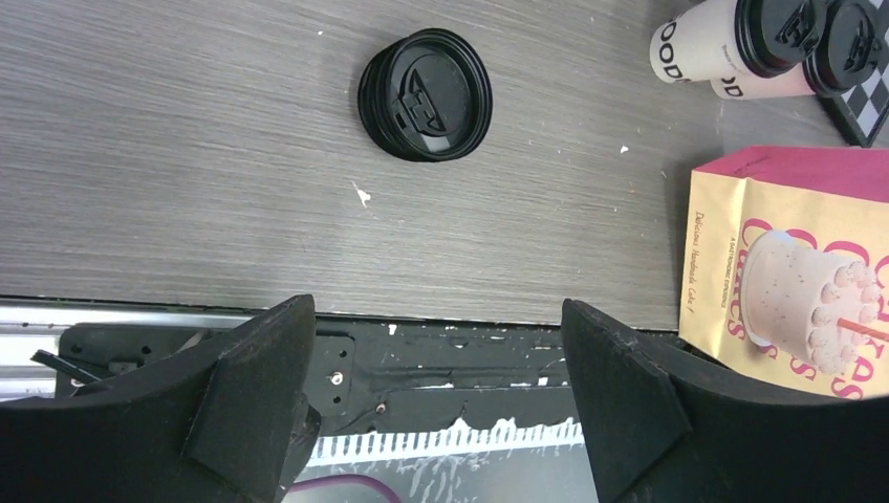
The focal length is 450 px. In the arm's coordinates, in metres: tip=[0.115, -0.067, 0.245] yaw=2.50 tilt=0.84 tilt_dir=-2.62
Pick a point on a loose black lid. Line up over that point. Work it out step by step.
Loose black lid: pixel (425, 94)
Where the gripper would land: (321, 242)
Gap right in the image ≈ 0.068 m
Gap up in the image ≈ 0.109 m
Image right, in the arm's axes = (cos(yaw), sin(yaw)) = (cos(2.50), sin(2.50)) = (-0.801, 0.598)
Image up, in the arm's axes = (-sin(yaw), cos(yaw)) = (-0.598, -0.801)
Move = gap right × image right + gap up × image up = 0.068 × (-0.801, 0.598) + 0.109 × (-0.598, -0.801) = (-0.120, -0.047) m
Target = tip + move = (0.115, -0.067) + (-0.120, -0.047) = (-0.005, -0.114) m
Distance to move = √((-0.120)² + (-0.047)²) = 0.129 m
Lined up to begin with (within 0.02 m)? 0.129 ≥ 0.02, so no
